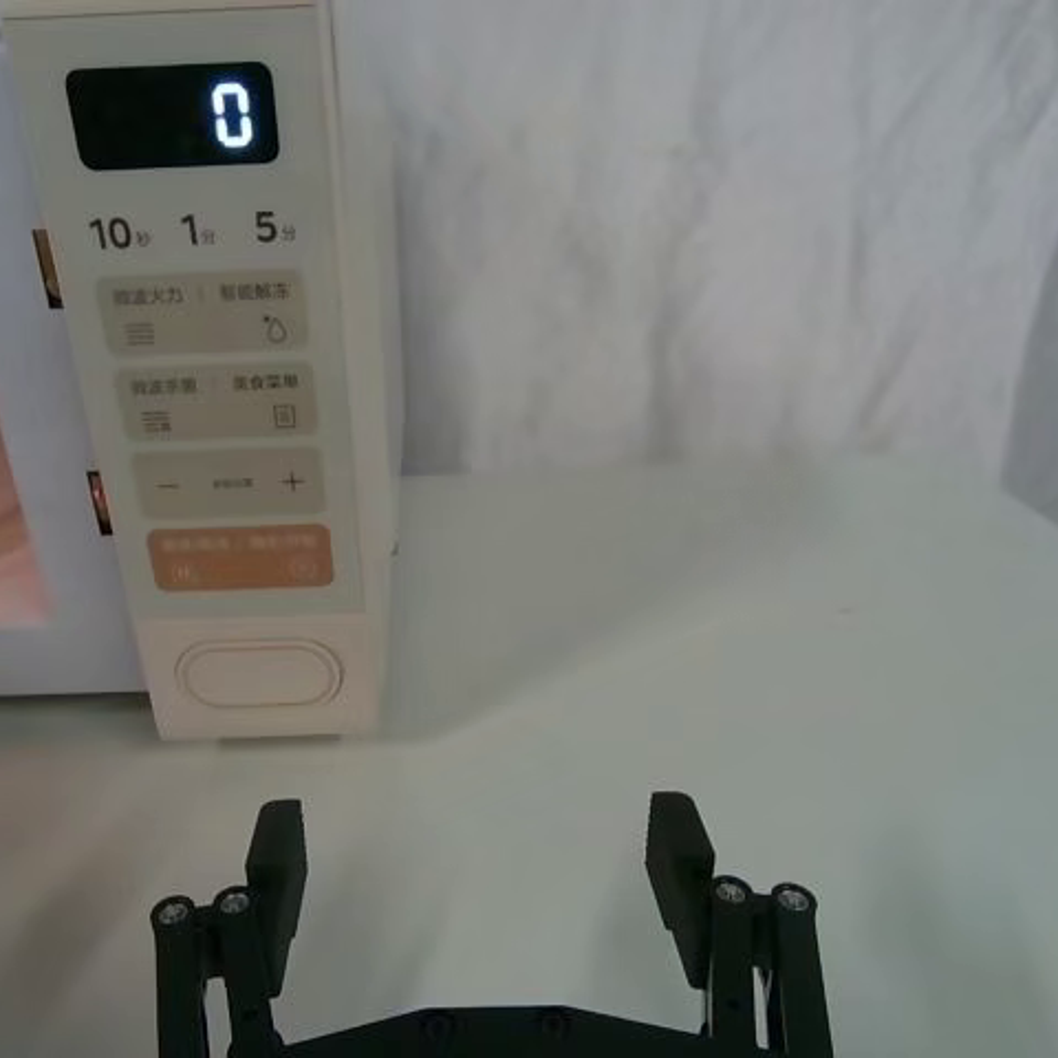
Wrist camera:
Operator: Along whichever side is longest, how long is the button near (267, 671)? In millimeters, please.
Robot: It's about 57 mm long.
